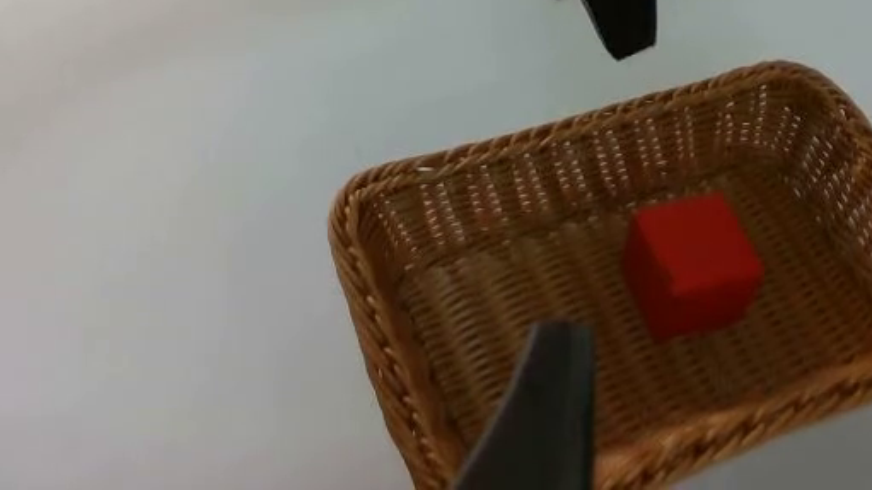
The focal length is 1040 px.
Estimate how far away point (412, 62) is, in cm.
65.1
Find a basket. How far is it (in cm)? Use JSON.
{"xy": [480, 241], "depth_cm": 55.0}
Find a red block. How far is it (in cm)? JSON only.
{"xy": [691, 267], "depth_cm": 49.5}
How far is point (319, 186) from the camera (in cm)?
58.2
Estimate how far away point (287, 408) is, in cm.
49.9
